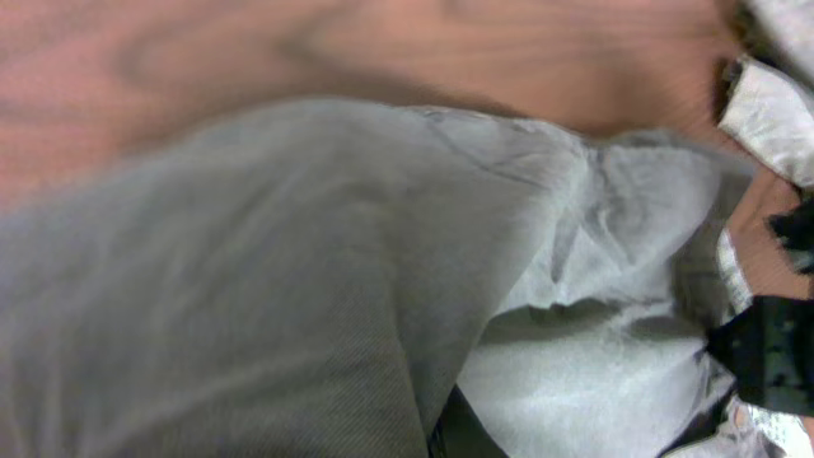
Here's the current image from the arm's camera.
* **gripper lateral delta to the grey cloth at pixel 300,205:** left: 6.2 cm
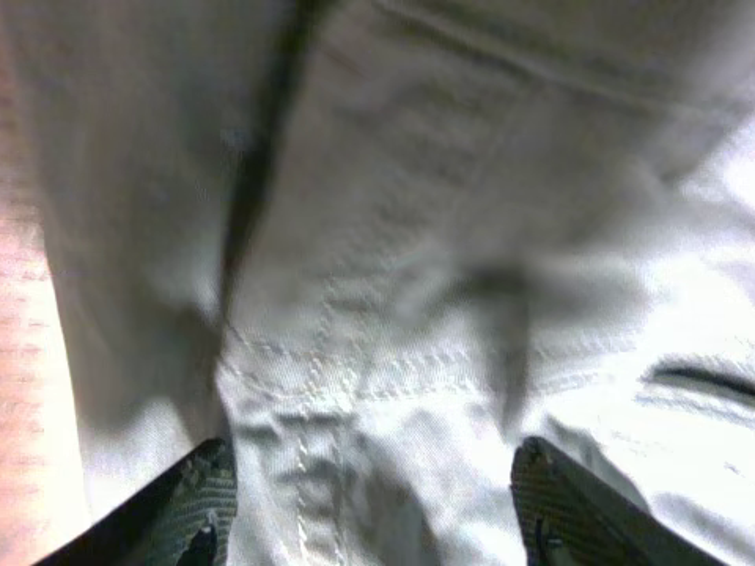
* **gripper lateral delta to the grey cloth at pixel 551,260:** right: 4.1 cm
